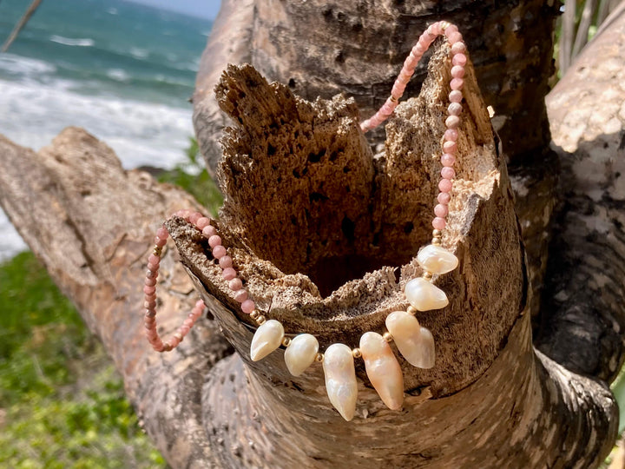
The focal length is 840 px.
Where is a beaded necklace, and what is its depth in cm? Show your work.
Location: (397, 320)
Opposite edges: (286, 361), (466, 59)
Apparent span = √((466 − 286)² + (361 − 59)²) = 352 px
True span ≈ 9.9 cm
Distance = focal length × true span / apparent span = 840 × 9.9 / 352 = 23.6 cm
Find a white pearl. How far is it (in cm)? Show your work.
Location: (383, 369)
Opposite edges: (367, 332), (398, 409)
Apparent span = √((398 − 367)² + (409 − 332)²) = 83 px
True span ≈ 2.3 cm
Distance = focal length × true span / apparent span = 840 × 2.3 / 83 = 23.3 cm
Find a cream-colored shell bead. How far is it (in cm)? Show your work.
Location: (340, 379)
Opposite edges: (335, 344), (347, 420)
Apparent span = √((347 − 335)² + (420 − 344)²) = 77 px
True span ≈ 2.2 cm
Distance = focal length × true span / apparent span = 840 × 2.2 / 77 = 24.0 cm
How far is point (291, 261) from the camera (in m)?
0.31
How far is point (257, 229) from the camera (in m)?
0.28
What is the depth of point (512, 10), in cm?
32.4
